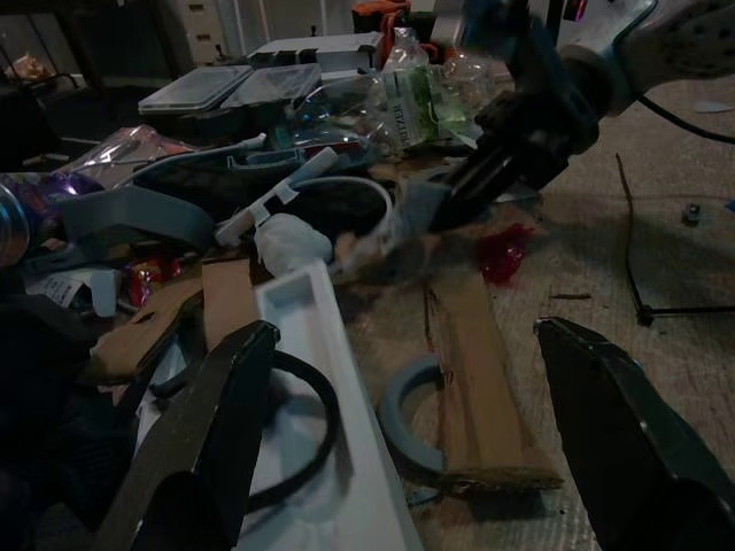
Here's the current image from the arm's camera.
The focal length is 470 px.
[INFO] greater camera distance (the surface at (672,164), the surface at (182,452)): surface at (672,164)
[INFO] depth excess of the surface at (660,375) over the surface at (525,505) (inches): 1.7
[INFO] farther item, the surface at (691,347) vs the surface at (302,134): surface at (302,134)
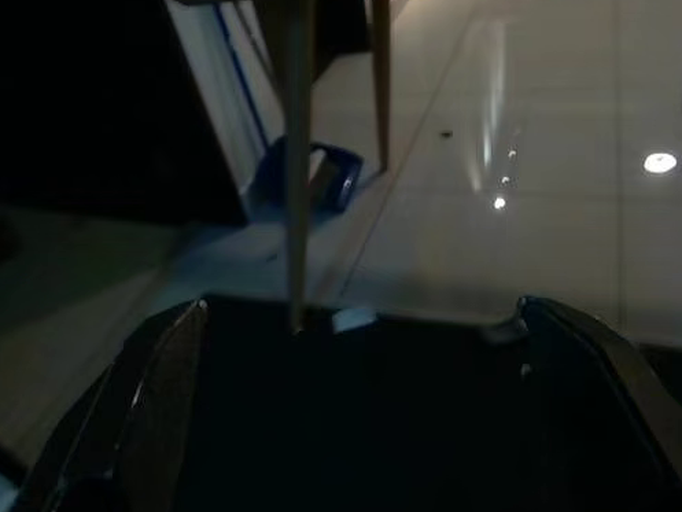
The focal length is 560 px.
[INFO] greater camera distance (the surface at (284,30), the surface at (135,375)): surface at (284,30)
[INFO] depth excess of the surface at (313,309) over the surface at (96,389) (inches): 46.1
